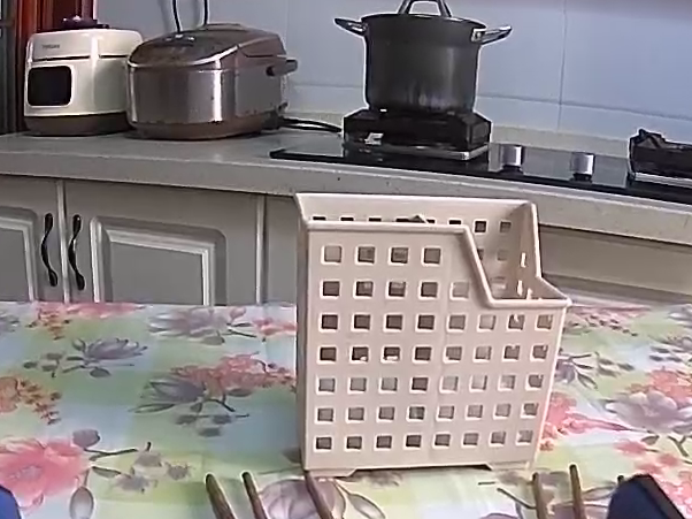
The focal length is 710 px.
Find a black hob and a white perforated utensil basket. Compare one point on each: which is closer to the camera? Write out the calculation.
Black hob: at (506, 161), depth ≈ 94.9 cm
White perforated utensil basket: at (430, 312), depth ≈ 36.9 cm
Comparison: 36.9 < 94.9
Answer: white perforated utensil basket
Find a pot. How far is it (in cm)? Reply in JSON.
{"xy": [417, 58], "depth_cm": 107.5}
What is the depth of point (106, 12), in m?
1.69
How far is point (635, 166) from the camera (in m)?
0.99
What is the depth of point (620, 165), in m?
1.11
